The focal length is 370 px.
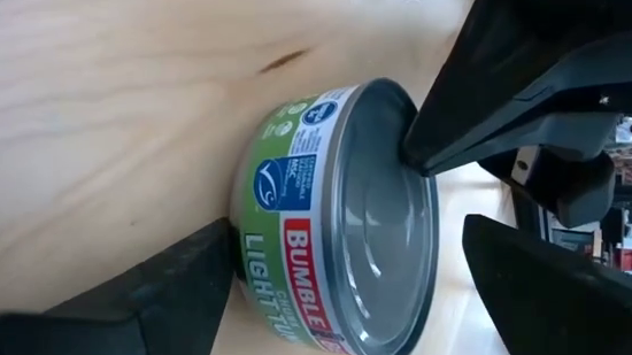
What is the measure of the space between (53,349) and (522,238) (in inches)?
3.63

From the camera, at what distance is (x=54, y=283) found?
7.6 cm

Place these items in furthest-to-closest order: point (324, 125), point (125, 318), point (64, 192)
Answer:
1. point (324, 125)
2. point (64, 192)
3. point (125, 318)

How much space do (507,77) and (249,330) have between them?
11.5cm

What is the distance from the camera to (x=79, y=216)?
0.080m

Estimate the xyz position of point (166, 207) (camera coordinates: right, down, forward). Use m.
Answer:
(-0.039, 0.008, 0.096)

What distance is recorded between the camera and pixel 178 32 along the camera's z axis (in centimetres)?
9.8

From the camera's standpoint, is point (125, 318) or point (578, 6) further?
point (578, 6)

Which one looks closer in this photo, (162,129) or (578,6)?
(162,129)

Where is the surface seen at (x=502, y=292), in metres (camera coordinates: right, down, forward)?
(0.044, 0.027, 0.089)

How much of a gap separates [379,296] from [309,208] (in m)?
0.039

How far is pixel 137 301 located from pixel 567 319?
7.7cm

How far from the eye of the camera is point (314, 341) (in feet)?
0.347

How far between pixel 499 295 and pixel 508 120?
6.2cm

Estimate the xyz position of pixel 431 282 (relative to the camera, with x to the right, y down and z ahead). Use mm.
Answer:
(43, 38, 138)

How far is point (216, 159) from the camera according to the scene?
0.108 meters

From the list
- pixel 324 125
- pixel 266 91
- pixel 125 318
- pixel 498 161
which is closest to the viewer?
pixel 125 318

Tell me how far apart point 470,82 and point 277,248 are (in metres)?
0.085

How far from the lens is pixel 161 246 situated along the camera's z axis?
0.094 m

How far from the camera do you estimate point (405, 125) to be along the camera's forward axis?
0.131 metres

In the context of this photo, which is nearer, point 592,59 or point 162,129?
point 162,129

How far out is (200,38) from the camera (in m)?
0.103

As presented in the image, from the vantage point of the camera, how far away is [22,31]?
0.233 ft
